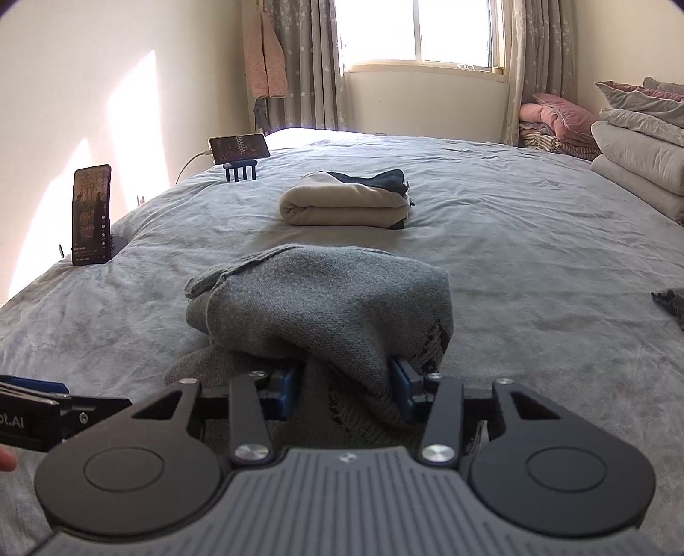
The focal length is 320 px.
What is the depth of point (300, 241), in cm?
41.3
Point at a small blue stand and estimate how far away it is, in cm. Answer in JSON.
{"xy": [236, 164], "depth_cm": 72.3}
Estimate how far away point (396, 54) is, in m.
2.029
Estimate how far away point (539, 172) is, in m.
0.832
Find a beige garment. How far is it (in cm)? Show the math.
Position in the image: (319, 201)
Edges: (281, 197), (409, 201)
Size in pixels = sqrt((409 - 281)^2 + (201 - 197)^2) = 128 px
Actual size: about 18.5 cm
Distance from the camera = focal length * actual size / size in pixels = 320 * 18.5 / 128 = 46.2 cm
